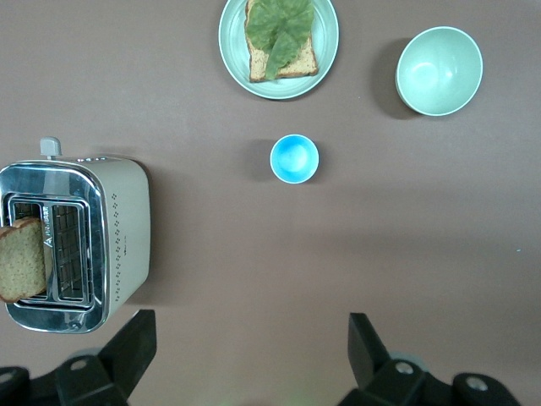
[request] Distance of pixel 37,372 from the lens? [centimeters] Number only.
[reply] 68.4
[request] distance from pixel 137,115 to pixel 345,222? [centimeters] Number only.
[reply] 42.8
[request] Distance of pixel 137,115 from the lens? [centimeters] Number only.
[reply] 58.6
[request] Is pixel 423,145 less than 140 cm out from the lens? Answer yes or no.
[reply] Yes
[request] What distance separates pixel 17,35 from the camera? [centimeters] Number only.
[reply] 56.4
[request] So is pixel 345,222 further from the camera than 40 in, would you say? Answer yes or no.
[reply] No
